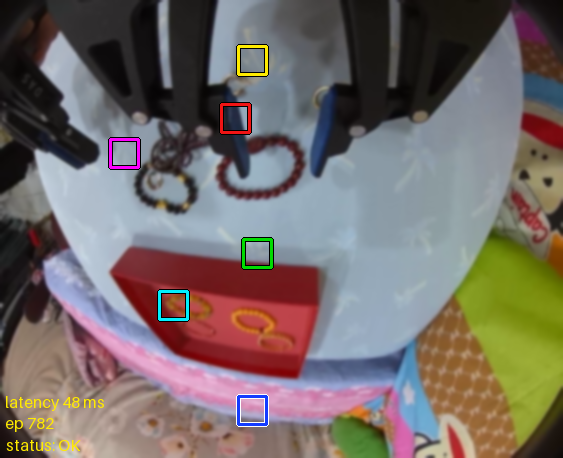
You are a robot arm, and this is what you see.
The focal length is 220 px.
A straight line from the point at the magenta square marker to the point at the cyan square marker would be 23.4 cm long.
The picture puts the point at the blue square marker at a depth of 71.9 cm.
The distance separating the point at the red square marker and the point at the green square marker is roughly 15.0 cm.
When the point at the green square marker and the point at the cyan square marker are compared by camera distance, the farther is the point at the cyan square marker.
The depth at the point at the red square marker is 8.0 cm.
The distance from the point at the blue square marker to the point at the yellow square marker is 112.2 cm.
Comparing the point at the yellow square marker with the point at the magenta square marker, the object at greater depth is the point at the magenta square marker.
